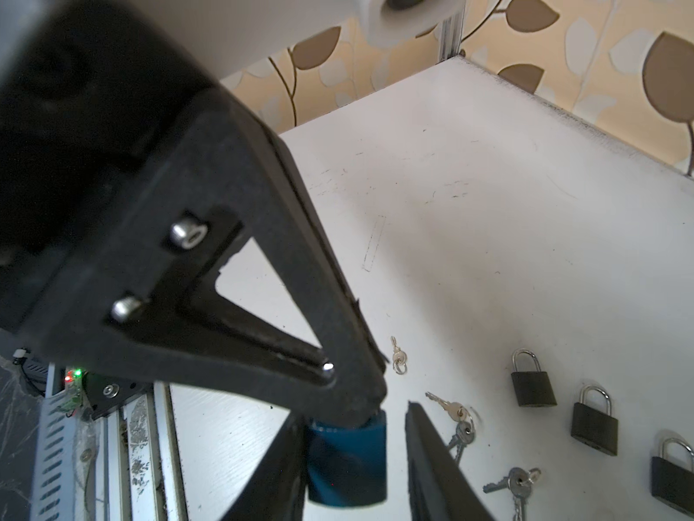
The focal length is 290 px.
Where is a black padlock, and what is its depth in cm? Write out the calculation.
Pixel: (595, 426)
Opposite edges: (593, 447), (599, 386)
Span in pixels = √((599 − 593)² + (447 − 386)²) = 61 px
True span ≈ 5.5 cm
Depth = focal length × true span / span in pixels = 290 × 5.5 / 61 = 26.1 cm
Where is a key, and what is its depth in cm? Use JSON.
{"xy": [456, 411], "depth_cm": 28.2}
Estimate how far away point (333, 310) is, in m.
0.072
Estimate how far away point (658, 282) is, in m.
0.331
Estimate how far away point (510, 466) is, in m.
0.256
